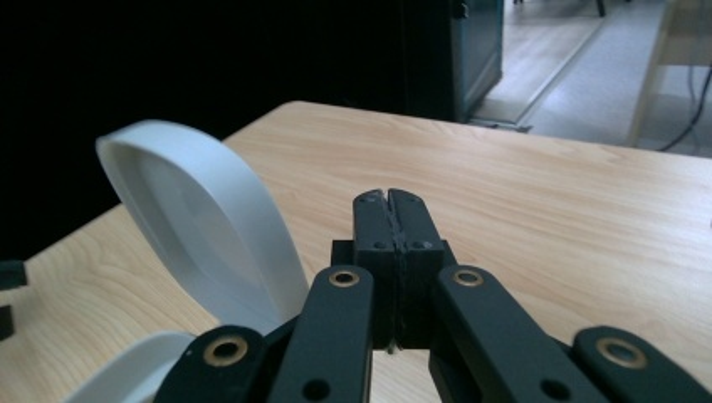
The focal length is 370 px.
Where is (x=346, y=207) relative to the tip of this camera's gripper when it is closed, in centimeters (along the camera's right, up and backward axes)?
(-1.7, 0.1, -23.2)

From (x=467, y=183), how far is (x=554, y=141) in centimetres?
10.5

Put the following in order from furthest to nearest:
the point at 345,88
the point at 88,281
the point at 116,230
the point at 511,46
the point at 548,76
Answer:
the point at 511,46, the point at 548,76, the point at 345,88, the point at 116,230, the point at 88,281

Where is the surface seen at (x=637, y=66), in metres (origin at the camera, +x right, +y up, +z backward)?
(1.324, 0.633, -1.700)

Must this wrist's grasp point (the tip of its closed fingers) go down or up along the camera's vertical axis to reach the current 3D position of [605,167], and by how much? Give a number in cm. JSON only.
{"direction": "up", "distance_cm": 3.6}

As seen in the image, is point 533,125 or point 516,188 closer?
point 516,188

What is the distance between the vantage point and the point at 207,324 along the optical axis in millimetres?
268

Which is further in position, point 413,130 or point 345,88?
point 345,88

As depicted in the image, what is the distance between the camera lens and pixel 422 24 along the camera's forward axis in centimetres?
118.9

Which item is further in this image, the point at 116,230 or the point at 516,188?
the point at 116,230

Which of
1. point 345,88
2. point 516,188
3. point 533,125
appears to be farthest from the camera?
point 533,125

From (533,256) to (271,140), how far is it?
0.355 metres

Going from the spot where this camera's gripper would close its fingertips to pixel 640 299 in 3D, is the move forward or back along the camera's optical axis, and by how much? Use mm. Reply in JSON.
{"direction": "forward", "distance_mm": 103}

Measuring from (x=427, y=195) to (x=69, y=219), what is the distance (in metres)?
0.668

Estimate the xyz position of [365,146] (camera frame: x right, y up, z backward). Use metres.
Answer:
(0.011, 0.063, -0.425)

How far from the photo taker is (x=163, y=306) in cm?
29.3

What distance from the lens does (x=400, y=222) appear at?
0.092 metres

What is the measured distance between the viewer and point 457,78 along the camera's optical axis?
1.361 m

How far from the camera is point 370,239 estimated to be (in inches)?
3.35

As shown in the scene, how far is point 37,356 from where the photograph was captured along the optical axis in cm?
27.9

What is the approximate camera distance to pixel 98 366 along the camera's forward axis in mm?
259

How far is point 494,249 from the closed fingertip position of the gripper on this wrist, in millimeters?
183

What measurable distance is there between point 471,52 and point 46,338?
4.972 feet

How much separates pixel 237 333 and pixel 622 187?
0.328 meters

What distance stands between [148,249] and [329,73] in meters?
0.970

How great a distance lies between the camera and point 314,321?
0.060m

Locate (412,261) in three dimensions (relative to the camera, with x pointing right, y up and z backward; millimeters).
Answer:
(12, -13, -79)
